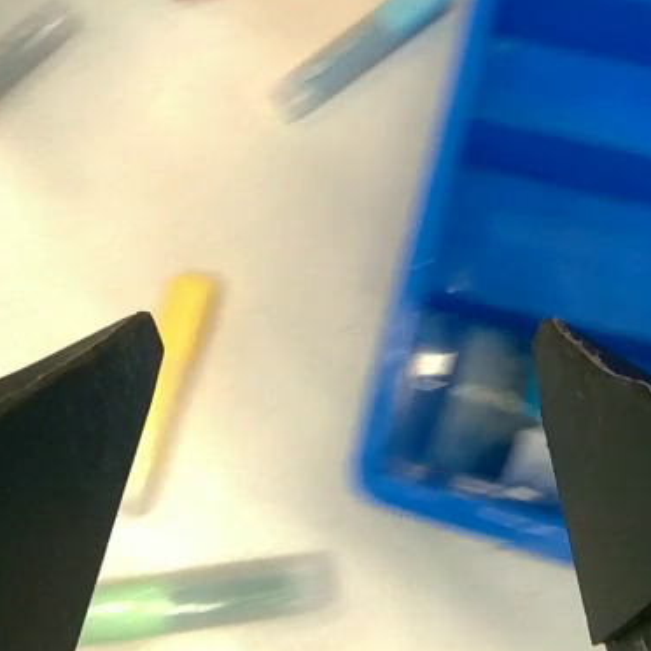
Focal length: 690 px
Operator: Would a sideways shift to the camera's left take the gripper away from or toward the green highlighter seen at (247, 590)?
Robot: toward
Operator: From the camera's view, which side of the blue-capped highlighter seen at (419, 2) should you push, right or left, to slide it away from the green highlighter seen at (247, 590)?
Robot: left
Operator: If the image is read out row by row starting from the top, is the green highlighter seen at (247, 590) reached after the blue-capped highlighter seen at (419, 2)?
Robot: yes
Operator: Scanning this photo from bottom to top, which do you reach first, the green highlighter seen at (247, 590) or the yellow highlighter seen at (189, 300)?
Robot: the green highlighter
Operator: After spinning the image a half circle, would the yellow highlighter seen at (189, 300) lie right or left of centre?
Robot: right
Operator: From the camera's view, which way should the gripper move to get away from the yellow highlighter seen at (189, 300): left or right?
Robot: right
